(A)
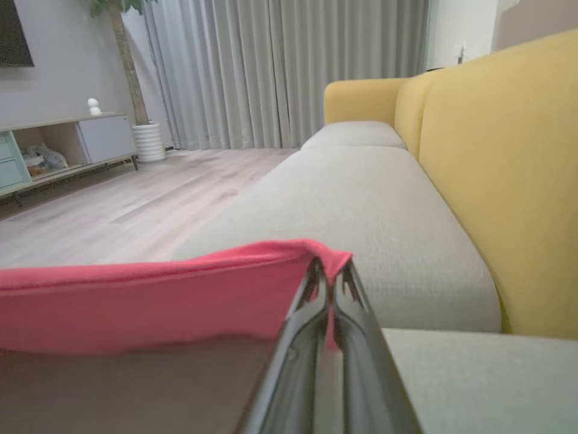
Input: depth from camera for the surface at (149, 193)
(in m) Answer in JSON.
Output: {"value_m": 2.09}
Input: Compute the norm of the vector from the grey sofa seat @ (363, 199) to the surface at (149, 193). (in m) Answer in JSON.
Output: {"value_m": 1.81}
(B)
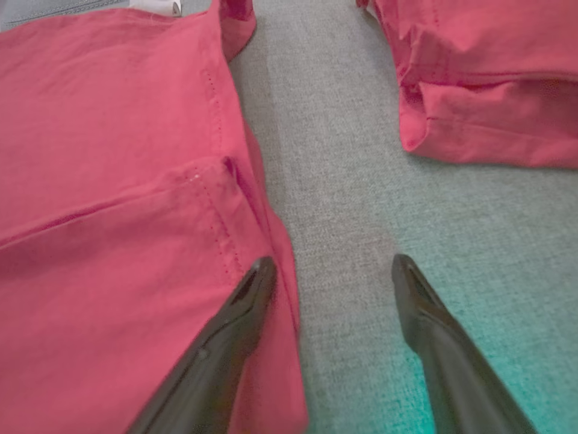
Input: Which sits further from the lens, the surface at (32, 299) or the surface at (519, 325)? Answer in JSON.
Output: {"value": "surface at (32, 299)"}
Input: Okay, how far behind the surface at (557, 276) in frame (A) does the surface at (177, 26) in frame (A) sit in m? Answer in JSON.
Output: {"value_m": 2.97}
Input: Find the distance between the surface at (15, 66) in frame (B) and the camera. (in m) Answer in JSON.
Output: {"value_m": 0.19}
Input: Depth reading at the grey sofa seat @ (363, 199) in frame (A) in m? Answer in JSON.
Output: {"value_m": 0.63}
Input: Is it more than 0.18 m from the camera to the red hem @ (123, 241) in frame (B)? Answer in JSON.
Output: {"value": false}
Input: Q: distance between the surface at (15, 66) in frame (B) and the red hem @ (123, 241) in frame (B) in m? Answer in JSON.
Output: {"value_m": 0.16}
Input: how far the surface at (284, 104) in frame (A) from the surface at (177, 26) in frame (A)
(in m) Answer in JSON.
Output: {"value_m": 1.31}
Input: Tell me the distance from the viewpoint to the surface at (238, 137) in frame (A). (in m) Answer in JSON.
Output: {"value_m": 3.52}
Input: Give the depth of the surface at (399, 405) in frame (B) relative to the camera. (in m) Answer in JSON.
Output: {"value_m": 0.08}
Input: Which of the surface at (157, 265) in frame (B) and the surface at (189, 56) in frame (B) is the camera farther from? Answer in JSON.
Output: {"value": "surface at (189, 56) in frame (B)"}
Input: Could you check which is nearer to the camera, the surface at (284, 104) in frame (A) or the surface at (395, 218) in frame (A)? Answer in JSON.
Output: {"value": "surface at (395, 218) in frame (A)"}
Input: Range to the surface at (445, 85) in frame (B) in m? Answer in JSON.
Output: {"value_m": 0.11}
